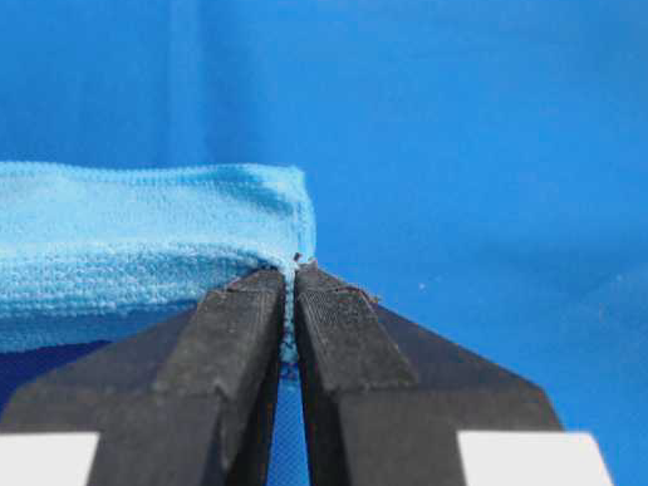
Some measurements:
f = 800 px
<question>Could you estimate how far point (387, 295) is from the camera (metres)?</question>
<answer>0.223 m</answer>
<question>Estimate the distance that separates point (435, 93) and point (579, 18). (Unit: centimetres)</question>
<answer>7.2 cm</answer>
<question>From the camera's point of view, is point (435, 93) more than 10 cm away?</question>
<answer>Yes</answer>
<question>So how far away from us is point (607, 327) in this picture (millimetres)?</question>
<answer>229 mm</answer>
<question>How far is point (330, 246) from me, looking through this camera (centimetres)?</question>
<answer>22.8 cm</answer>
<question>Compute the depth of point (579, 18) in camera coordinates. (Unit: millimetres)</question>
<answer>296 mm</answer>
